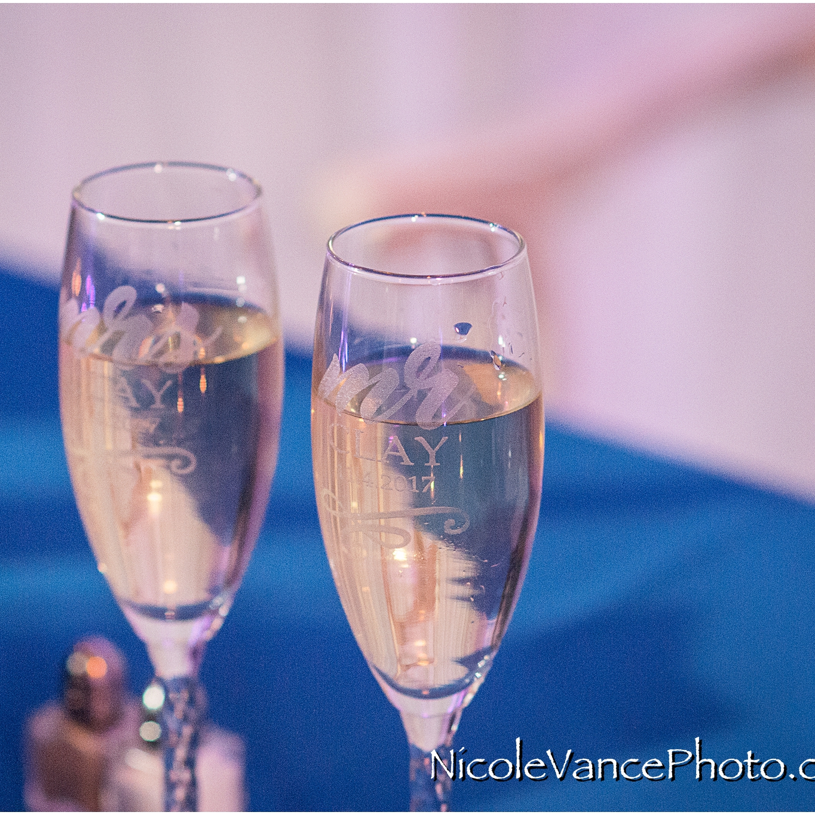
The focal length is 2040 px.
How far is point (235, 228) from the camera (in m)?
0.57
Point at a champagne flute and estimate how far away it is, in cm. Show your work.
Pixel: (171, 406)
Endpoints: (167, 162), (181, 808)
Size in pixels = sqrt((181 - 167)^2 + (808 - 162)^2) = 646 px
Actual size: about 17.9 cm
Depth = focal length * actual size / size in pixels = 2040 * 17.9 / 646 = 56.5 cm
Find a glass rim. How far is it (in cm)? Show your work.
Pixel: (431, 217)
Endpoints: (328, 246), (526, 246)
Size in pixels = 526 - 328 = 198 px
Actual size: about 5.0 cm
Depth = focal length * actual size / size in pixels = 2040 * 5.0 / 198 = 51.5 cm
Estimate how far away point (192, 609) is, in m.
0.58
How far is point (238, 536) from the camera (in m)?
0.58
